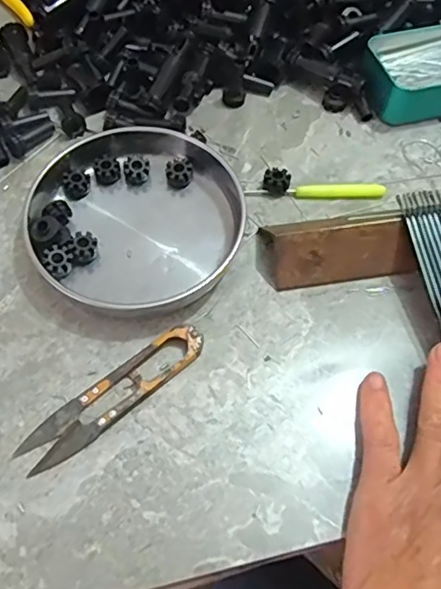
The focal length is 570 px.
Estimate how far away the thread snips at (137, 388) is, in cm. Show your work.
Endpoints: (27, 474), (203, 342)
Actual size ≈ 12.4 cm
Apparent size = √((203 − 27)² + (474 − 342)²) = 220 px
Distance = focal length × actual size ÷ apparent size = 570 × 12.4 ÷ 220 = 32.1 cm
